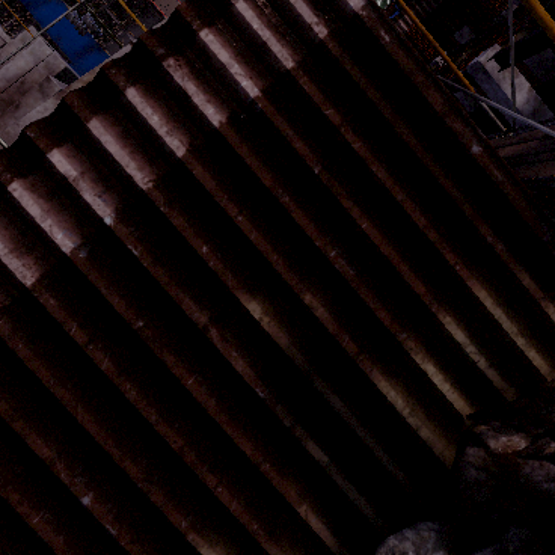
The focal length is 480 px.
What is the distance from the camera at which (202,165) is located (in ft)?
16.2

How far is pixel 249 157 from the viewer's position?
4.98 m

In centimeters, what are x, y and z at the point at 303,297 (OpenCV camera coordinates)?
(28, 18, 527)

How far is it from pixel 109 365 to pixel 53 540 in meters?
1.80

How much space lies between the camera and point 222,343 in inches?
205

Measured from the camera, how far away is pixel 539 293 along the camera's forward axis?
5.62 meters

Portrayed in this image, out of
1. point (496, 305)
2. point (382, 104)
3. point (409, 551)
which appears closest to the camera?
point (409, 551)

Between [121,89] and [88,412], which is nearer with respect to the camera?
[121,89]

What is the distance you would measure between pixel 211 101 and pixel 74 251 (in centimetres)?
209

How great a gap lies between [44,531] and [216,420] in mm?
1986

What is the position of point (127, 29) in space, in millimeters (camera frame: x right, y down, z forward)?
(-19279, -31854, 57274)

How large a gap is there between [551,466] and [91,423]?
4.49 m

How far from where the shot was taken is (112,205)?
491 cm

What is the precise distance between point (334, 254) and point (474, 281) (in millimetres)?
1633

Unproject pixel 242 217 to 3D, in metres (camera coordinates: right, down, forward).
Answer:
(-0.38, -0.66, 5.06)

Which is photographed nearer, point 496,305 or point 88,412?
point 88,412

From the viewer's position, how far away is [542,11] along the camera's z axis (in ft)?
12.3

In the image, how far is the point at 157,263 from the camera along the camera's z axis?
5025 millimetres

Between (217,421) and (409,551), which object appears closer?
(409,551)

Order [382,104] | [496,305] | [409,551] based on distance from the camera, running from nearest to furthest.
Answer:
[409,551] → [382,104] → [496,305]

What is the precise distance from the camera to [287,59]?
192 inches

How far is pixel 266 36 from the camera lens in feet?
15.8

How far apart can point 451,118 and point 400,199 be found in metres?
1.09
